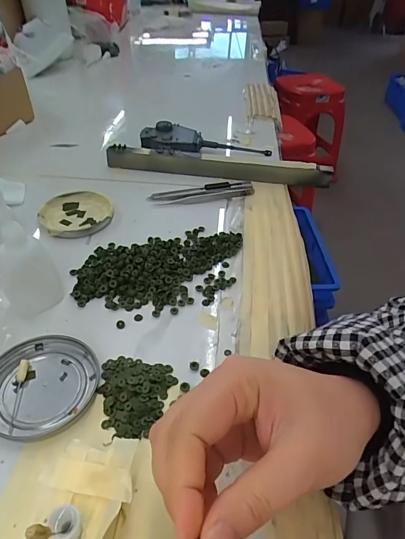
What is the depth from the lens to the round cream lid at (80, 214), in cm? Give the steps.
Edge pixels: (38, 221), (114, 208)
True span across the line of sight ≈ 8.7 cm
Span in the image = √((114 − 38)² + (221 − 208)²) = 77 px
Focal length ≈ 380 px
Depth = focal length × true span / span in the image = 380 × 8.7 / 77 = 42.9 cm
